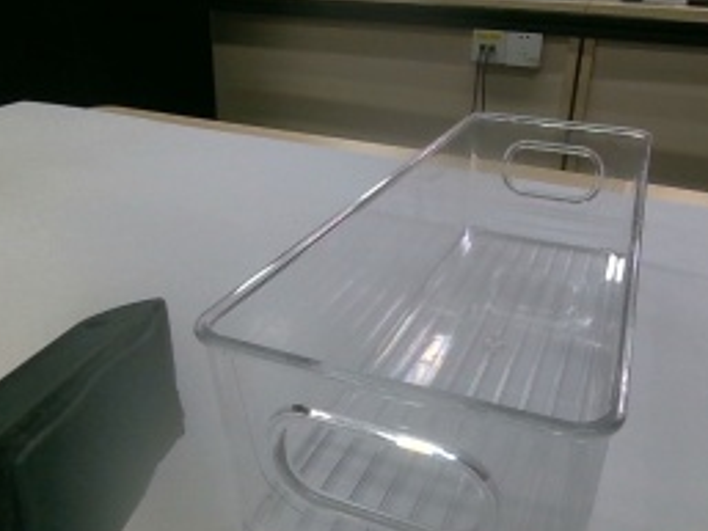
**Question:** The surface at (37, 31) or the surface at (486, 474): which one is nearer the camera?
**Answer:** The surface at (486, 474)

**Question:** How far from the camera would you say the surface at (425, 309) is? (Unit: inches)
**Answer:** 11.5 inches

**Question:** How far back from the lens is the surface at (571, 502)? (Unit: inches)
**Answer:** 4.7 inches

